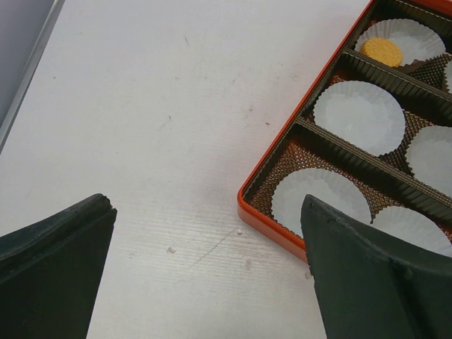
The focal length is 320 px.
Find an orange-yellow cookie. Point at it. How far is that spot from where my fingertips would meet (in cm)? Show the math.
Where the fingertips would meet: at (203, 200), depth: about 14.9 cm
Orange-yellow cookie: at (380, 49), depth: about 37.9 cm
Ahead = object depth - fingertip depth = 37.9 - 14.9 = 23.0 cm
Right of the fingertips: about 20.1 cm
Down from the fingertips: about -15.2 cm
Distance = sqrt(ahead^2 + right^2 + down^2) = sqrt(23.0^2 + 20.1^2 + (-15.2)^2) = 34.1 cm
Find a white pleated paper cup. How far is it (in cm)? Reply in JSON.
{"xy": [450, 160], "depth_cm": 33.5}
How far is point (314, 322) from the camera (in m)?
0.30
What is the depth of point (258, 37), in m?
0.42
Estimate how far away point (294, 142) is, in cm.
34.7
